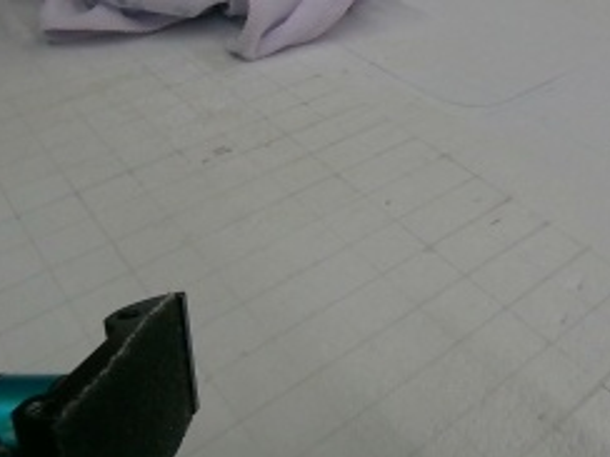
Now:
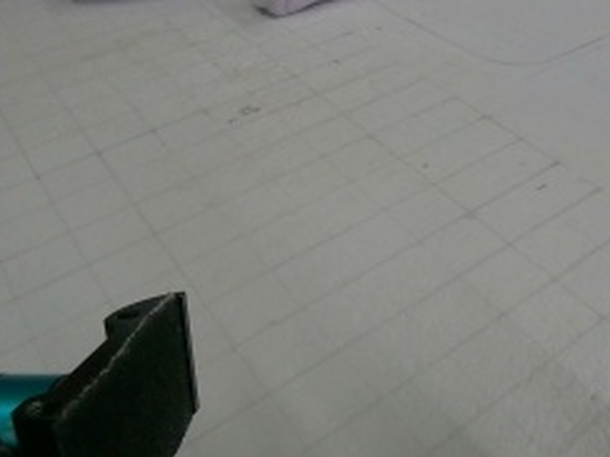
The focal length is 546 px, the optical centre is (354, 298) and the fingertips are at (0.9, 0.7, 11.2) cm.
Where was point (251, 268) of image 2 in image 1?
[223, 302]
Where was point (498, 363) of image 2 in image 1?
[454, 387]
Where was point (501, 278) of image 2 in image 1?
[457, 308]
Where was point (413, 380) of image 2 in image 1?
[376, 405]
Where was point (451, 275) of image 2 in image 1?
[411, 306]
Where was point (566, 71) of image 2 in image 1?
[518, 112]
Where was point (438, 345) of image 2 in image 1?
[399, 372]
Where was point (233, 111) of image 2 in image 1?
[206, 151]
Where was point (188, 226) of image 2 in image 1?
[164, 262]
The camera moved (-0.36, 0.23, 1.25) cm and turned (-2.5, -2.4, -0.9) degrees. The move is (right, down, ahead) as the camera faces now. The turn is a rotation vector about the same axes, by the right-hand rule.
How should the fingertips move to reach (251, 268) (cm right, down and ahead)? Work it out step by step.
In image 1: (223, 302)
Lens distortion: small
With the camera's turn undone = (223, 302) rotated by (2.5, 2.4, 0.9) degrees = (247, 276)
Shift in y = 276 − 268 = 8 px, too small to triangulate
Depth by eye ≈ 17.3 cm
Right of the camera = (x − centre x) × depth / focal length = (251 − 354) × 17.3 / 546 = -3.3 cm
Down from the camera = (y − centre y) × depth / focal length = (268 − 298) × 17.3 / 546 = -1.0 cm
Offset = (right, down, depth) − fingertips = (-3.3, -1.0, 17.3) − (0.9, 0.7, 11.2) = (-4.2, -1.7, 6.1) cm
Between the fingers? no
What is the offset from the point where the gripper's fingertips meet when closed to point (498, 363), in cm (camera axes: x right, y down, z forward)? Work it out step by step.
In image 1: (454, 387)
Lens distortion: small
With the camera's turn undone = (454, 387) rotated by (2.5, 2.4, 0.9) degrees = (476, 365)
Shift in x = 476 − 498 = -22 px
Pixels from centre = 476 − 354 = 122 px
Depth = (focal length × move right − pixels from centre × move ahead) / shift = (546 × (-0.36) − 122 × 1.25) / (-22) = (-196.56 − 152.5) / (-22) = -349.06 / (-22) = 15.9 cm
Right of the camera = (x − centre x) × depth / focal length = (498 − 354) × 15.9 / 546 = 4.2 cm
Down from the camera = (y − centre y) × depth / focal length = (363 − 298) × 15.9 / 546 = 1.9 cm
Offset = (right, down, depth) − fingertips = (4.2, 1.9, 15.9) − (0.9, 0.7, 11.2) = (3.3, 1.2, 4.7) cm
Between the fingers? no
